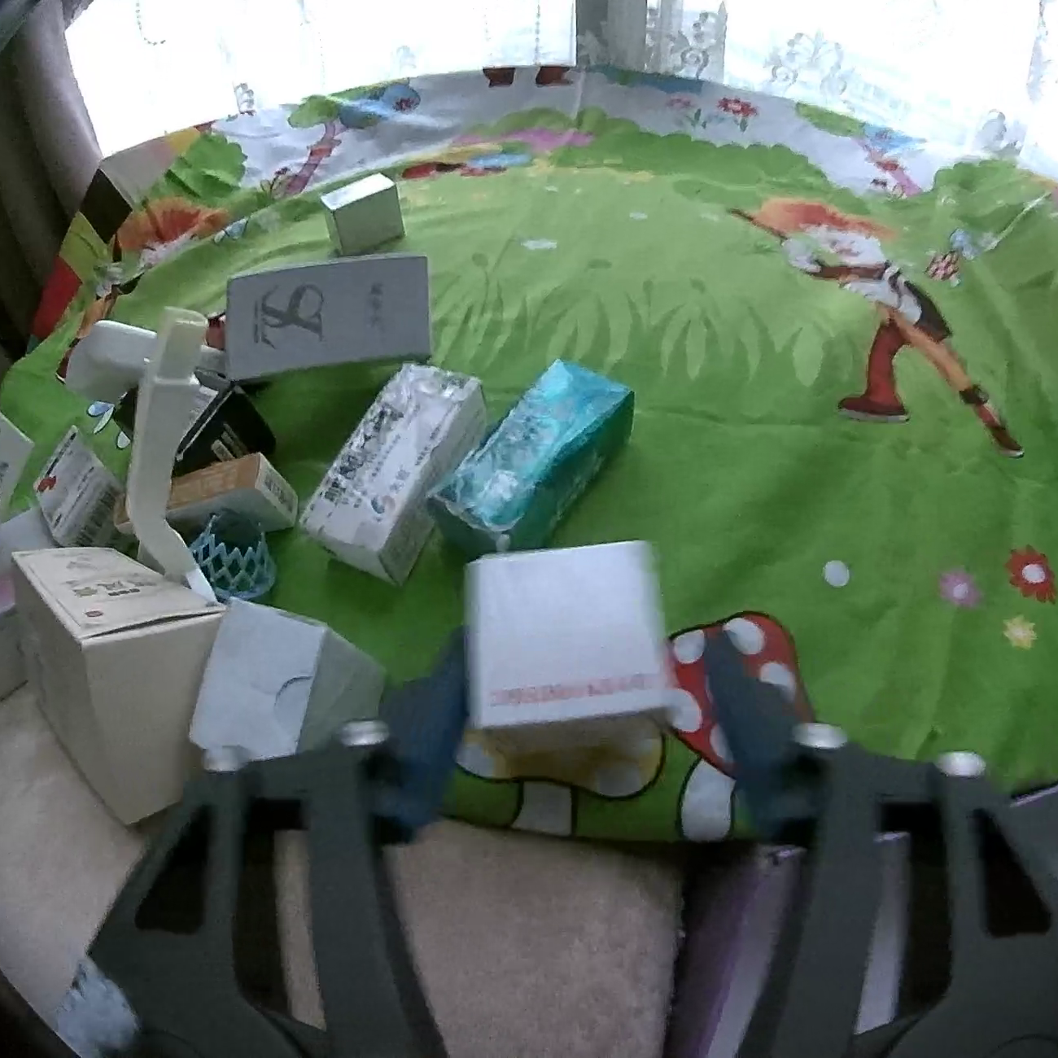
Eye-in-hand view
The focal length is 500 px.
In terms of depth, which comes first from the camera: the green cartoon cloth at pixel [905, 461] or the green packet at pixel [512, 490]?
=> green packet
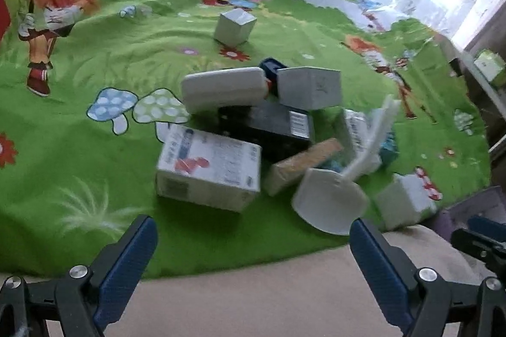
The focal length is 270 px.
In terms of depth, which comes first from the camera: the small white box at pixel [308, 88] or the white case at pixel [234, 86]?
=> white case
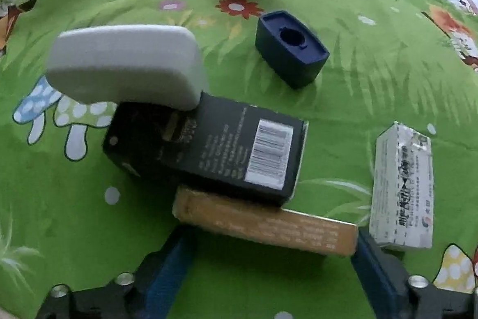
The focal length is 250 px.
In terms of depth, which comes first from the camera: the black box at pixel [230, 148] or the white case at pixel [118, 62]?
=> white case
